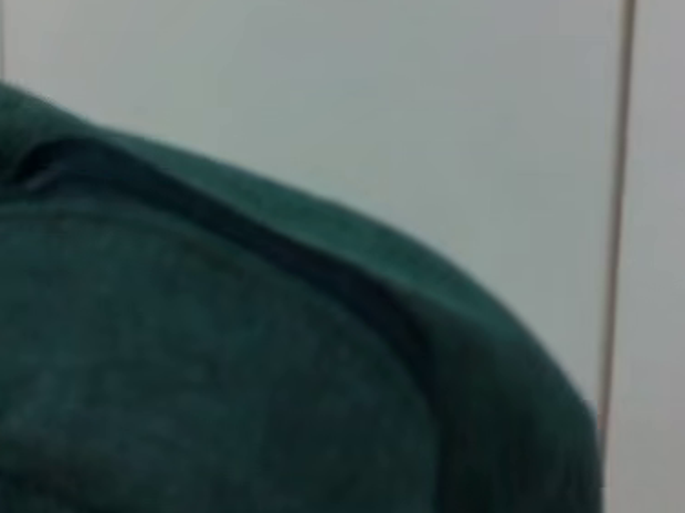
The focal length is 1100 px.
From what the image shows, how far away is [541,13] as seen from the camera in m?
0.38

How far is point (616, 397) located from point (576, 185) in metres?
0.07

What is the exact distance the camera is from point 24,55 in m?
0.55

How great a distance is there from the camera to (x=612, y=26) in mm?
363

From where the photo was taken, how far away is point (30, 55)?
0.54m

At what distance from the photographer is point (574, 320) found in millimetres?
378

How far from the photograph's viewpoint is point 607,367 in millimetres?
370

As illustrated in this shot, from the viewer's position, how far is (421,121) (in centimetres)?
41.2

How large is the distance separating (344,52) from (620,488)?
0.19 meters

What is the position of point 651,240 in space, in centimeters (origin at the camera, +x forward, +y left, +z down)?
(35.6, -9.7, -0.5)

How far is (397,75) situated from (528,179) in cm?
6.7

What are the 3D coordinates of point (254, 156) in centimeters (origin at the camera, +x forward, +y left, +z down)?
(46.0, 3.7, -4.2)

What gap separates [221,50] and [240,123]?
3.2 centimetres

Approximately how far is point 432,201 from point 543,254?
48 mm

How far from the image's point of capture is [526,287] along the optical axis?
0.39 meters

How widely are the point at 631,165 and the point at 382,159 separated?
0.326ft

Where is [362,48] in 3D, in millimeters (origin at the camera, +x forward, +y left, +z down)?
(425, -8, -79)

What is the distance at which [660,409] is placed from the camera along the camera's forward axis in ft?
1.17
